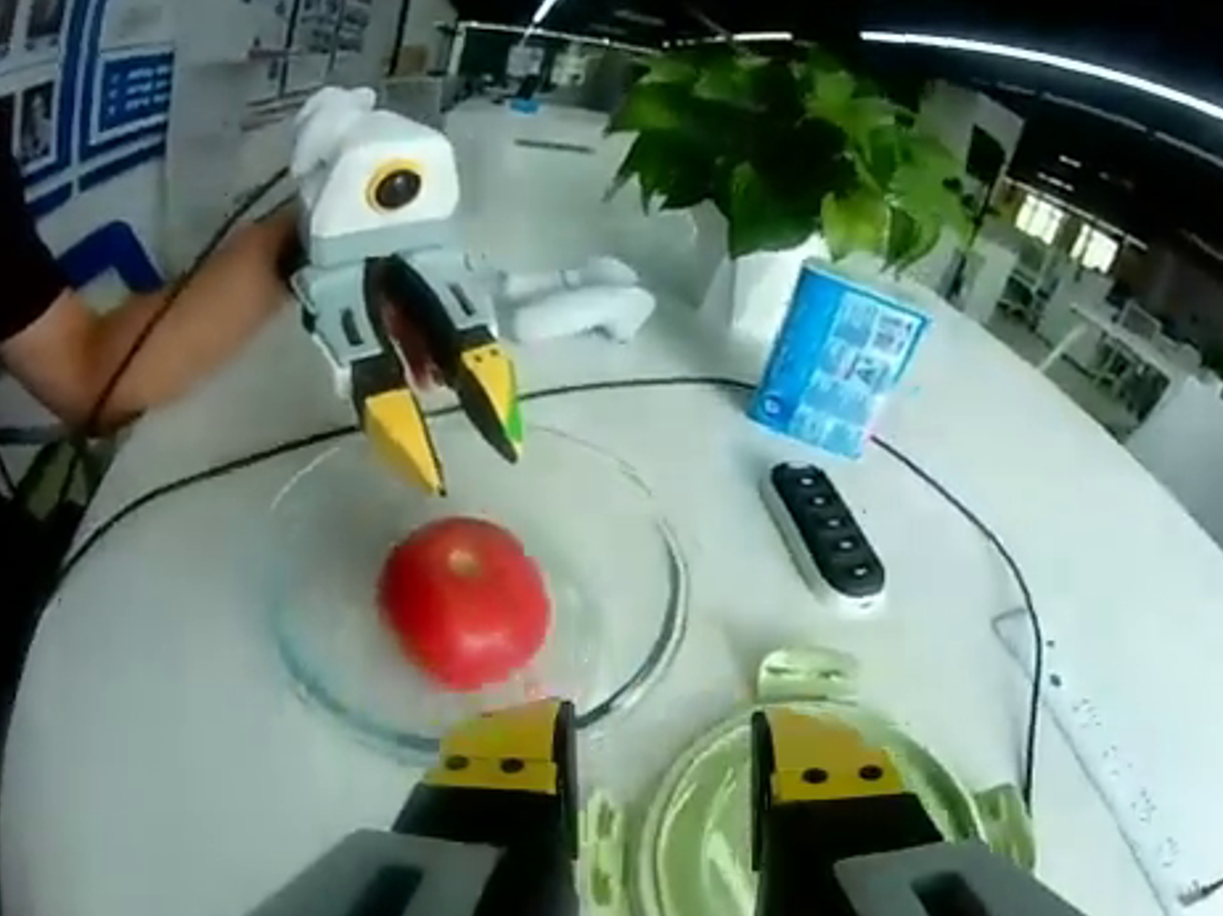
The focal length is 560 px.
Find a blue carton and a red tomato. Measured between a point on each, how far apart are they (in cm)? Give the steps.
Blue carton: pixel (837, 356), depth ≈ 39.9 cm
Red tomato: pixel (461, 596), depth ≈ 18.6 cm
Offset in the image plane ≈ 23.0 cm
Depth offset = 39.9 - 18.6 = 21.3 cm
Straight-line distance = sqrt(offset in the image plane^2 + depth offset^2) = sqrt(23.0^2 + 21.3^2) = 31.3 cm
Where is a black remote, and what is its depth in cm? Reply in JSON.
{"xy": [824, 530], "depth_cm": 33.7}
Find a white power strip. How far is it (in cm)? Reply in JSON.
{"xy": [1115, 747], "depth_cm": 24.5}
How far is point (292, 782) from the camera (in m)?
0.149
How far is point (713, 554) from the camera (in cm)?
31.9
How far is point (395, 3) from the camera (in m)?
3.553
